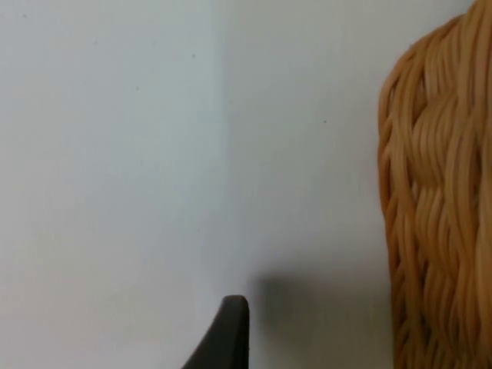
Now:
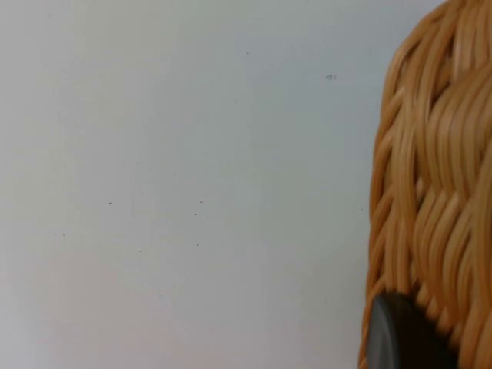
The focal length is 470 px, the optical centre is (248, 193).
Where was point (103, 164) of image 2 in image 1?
out of view
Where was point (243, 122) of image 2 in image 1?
out of view
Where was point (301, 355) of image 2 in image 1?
out of view
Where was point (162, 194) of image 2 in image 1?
out of view
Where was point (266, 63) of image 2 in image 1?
out of view
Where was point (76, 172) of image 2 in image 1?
out of view
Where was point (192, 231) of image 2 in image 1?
out of view
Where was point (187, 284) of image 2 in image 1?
out of view
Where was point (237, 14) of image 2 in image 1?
out of view
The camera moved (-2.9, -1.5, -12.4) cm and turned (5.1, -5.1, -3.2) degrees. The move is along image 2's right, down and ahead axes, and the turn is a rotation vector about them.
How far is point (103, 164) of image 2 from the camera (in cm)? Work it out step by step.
Match in image 1: out of view, so can't triangulate
Depth ≈ 21.5 cm
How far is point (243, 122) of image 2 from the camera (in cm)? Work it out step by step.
Match in image 1: out of view, so can't triangulate
Depth ≈ 23.7 cm
